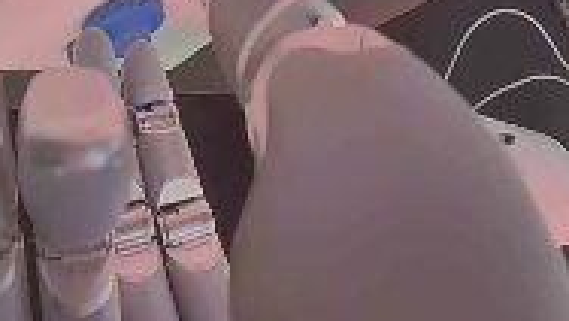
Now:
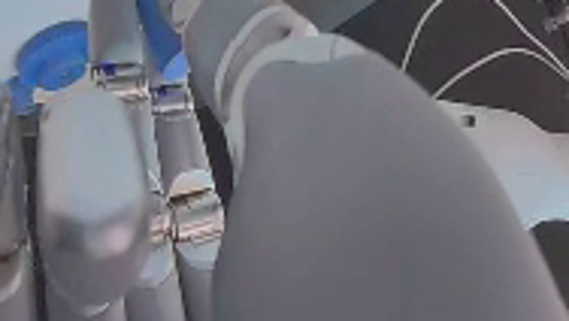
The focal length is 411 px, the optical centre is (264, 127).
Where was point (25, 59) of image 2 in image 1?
[93, 23]
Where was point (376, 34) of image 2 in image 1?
[420, 41]
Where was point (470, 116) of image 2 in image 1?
[508, 134]
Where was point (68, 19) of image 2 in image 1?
out of view
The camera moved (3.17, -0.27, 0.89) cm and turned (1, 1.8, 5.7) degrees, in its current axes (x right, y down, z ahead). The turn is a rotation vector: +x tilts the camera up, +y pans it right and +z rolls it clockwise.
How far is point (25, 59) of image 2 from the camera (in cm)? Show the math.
Match in image 1: (93, 23)
Lens distortion: too large to triangulate
Estimated depth ≈ 24.7 cm
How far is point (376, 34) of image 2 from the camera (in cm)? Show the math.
Match in image 1: (420, 41)
Lens distortion: too large to triangulate
Estimated depth ≈ 73.4 cm
